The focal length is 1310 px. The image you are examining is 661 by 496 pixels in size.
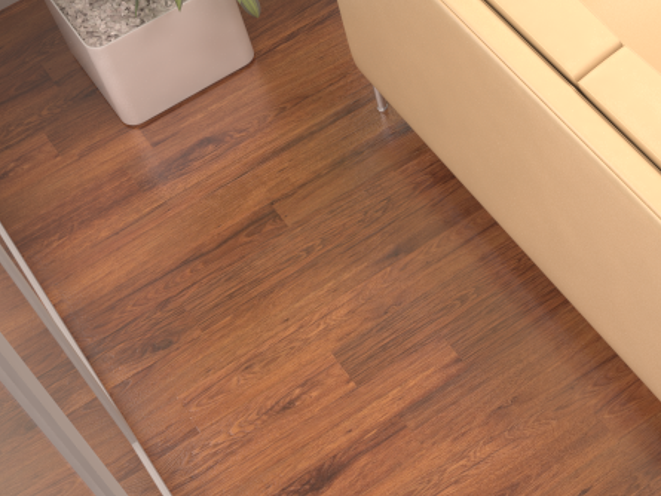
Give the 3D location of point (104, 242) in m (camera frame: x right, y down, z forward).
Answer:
(-0.59, -0.01, 3.57)

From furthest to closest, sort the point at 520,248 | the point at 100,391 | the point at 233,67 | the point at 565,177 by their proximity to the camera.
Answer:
the point at 233,67
the point at 520,248
the point at 100,391
the point at 565,177

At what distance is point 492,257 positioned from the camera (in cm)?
330

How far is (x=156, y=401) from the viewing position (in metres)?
3.25

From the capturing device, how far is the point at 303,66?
150 inches

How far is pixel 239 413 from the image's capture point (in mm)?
3179

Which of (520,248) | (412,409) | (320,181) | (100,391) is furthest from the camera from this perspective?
(320,181)

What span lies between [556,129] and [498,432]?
82 centimetres

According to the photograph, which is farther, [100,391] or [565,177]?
[100,391]

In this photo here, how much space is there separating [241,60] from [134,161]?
16.6 inches

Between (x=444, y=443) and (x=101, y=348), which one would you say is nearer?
(x=444, y=443)

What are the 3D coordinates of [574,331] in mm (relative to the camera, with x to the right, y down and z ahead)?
(587, 201, 3127)

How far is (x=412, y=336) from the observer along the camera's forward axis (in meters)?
3.21

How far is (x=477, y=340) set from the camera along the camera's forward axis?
10.4ft

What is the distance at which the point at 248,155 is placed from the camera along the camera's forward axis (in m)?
3.66

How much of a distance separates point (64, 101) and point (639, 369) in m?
1.93

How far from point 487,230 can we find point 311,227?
0.47 metres

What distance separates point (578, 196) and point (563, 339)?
2.09 ft

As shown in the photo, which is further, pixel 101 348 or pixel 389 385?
pixel 101 348

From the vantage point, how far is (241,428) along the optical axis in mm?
3152

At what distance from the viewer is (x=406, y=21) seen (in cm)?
296

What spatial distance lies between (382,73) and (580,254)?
84 centimetres

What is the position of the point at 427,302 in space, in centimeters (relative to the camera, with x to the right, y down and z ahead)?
(24, 13, 326)
